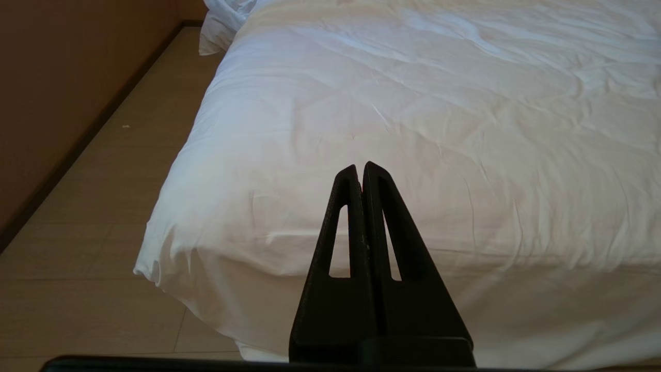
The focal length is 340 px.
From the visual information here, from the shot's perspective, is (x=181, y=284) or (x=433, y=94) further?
(x=433, y=94)

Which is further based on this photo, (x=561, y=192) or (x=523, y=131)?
(x=523, y=131)

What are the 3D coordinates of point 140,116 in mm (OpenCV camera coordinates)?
(-843, -330, 1484)

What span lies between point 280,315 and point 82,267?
2.859 ft

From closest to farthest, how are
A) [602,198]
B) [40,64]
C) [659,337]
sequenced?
[602,198], [659,337], [40,64]

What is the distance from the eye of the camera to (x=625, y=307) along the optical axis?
1.418ft

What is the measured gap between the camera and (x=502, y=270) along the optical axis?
0.382 m

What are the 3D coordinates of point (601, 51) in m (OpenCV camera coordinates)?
(0.600, -0.307, 0.730)

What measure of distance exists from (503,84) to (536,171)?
9.35 inches

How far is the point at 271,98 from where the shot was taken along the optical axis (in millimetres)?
518

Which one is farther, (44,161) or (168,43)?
(168,43)

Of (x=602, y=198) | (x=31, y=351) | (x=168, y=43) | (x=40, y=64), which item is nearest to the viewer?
(x=602, y=198)

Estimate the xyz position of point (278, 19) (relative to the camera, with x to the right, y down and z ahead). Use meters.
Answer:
(-0.121, -0.395, 0.773)

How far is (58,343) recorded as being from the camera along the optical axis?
84.8 centimetres

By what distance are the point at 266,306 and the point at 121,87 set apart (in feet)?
5.260

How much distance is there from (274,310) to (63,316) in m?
0.819

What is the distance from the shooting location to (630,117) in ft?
1.729

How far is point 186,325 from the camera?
2.888 feet

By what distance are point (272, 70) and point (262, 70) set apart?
0.061 feet

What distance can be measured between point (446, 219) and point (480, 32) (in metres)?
0.613

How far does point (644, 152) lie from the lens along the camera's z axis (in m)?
0.460

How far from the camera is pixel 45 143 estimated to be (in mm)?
1157

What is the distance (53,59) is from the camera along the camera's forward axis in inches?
46.64
